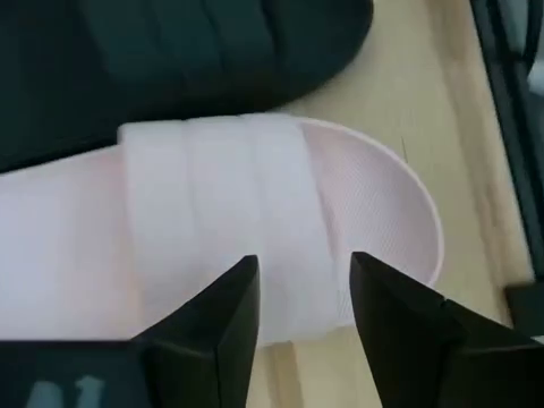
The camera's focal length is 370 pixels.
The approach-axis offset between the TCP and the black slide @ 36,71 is 9.1 cm.
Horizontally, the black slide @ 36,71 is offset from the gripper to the left.
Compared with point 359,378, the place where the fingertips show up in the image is higher.
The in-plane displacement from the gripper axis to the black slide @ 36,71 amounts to 12.6 cm to the left and 5.7 cm up.
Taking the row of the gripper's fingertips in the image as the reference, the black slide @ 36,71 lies above it.
